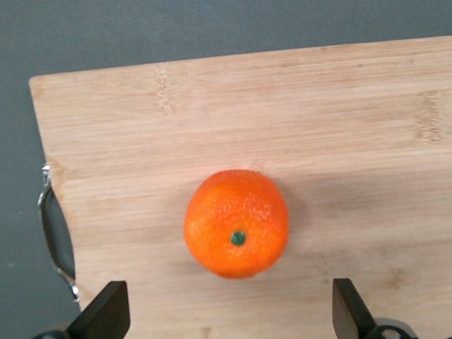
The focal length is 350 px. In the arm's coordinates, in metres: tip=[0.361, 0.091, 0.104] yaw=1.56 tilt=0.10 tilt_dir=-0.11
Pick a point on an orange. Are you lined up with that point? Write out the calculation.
Orange: at (236, 223)
Spot straight below the gripper: (237, 259)
Offset right in the image ≈ 0.000 m
Offset up in the image ≈ 0.022 m
Image right, in the arm's axes = (cos(yaw), sin(yaw)) = (cos(1.56), sin(1.56)) = (0.011, 1.000)
Image up, in the arm's axes = (-sin(yaw), cos(yaw)) = (-1.000, 0.011)
Move = offset right × image right + offset up × image up = 0.000 × (0.011, 1.000) + 0.022 × (-1.000, 0.011) = (-0.022, 0.000) m
Goal = tip + move = (0.361, 0.091) + (-0.022, 0.000) = (0.339, 0.091) m
Distance to move = √((-0.022)² + 0.000²) = 0.022 m
Lined up (within 0.02 m)? 0.022 ≥ 0.02, so no
